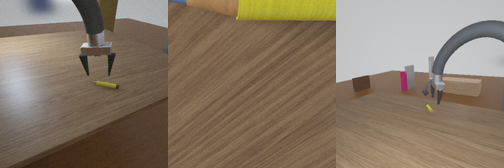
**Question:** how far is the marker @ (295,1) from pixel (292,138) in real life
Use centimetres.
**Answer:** 12.3 cm

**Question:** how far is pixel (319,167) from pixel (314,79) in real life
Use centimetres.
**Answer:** 11.3 cm

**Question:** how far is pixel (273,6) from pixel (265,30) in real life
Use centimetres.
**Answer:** 2.7 cm

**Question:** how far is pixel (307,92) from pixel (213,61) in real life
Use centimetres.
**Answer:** 7.4 cm

